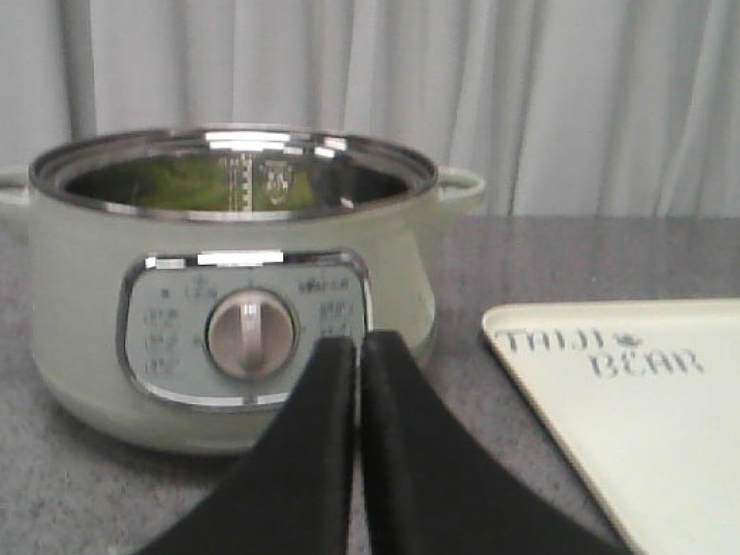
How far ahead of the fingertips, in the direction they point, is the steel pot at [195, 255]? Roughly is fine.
19 centimetres
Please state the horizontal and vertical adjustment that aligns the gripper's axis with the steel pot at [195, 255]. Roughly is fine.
7 centimetres left, 7 centimetres down
